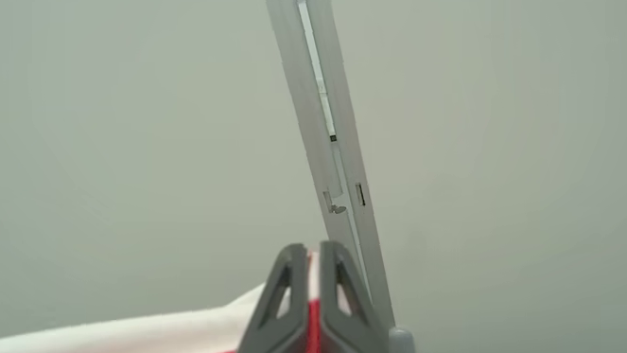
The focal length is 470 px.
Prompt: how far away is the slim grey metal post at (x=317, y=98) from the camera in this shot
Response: Somewhere near 53.4 centimetres.

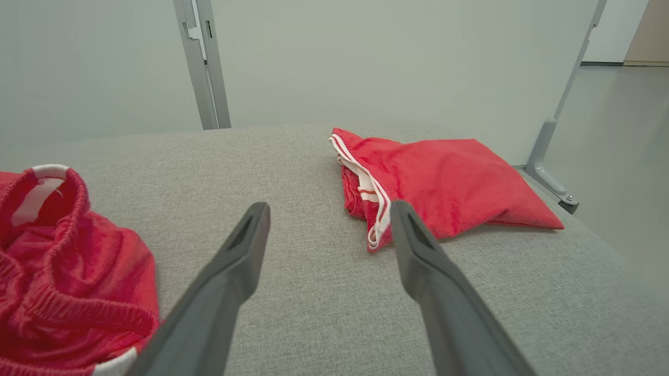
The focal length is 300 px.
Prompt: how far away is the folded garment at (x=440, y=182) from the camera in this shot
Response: Somewhere near 31.0 centimetres.

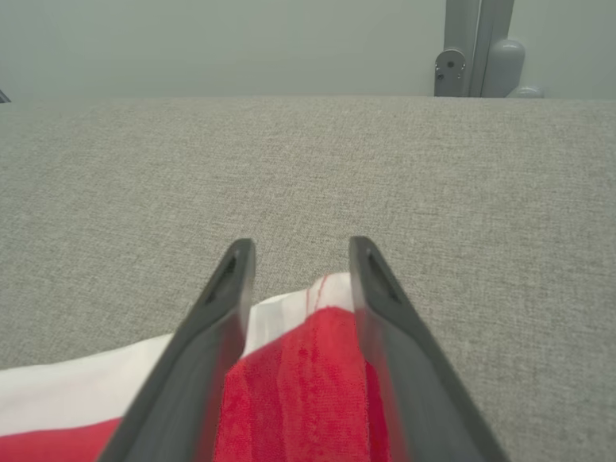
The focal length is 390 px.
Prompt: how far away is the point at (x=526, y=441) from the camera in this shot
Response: Somewhere near 12.1 centimetres.

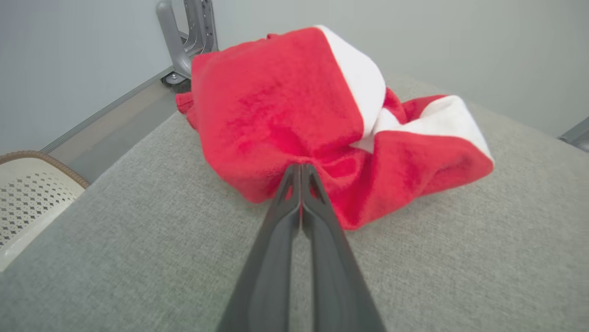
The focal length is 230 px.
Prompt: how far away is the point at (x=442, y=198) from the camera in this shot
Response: Somewhere near 14.9 centimetres.

